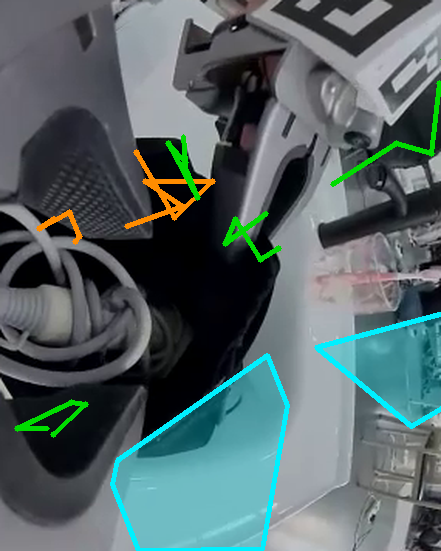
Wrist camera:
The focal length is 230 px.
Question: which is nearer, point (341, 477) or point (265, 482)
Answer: point (265, 482)

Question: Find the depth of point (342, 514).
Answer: around 84.3 centimetres

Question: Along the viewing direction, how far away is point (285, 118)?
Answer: around 10.7 centimetres

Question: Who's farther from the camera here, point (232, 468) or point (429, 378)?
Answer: point (429, 378)

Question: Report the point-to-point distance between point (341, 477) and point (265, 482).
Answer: around 14.7 centimetres

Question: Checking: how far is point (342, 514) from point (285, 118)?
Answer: around 180.0 centimetres

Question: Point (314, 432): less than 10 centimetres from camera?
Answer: no

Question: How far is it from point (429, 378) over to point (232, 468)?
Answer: around 369.0 centimetres

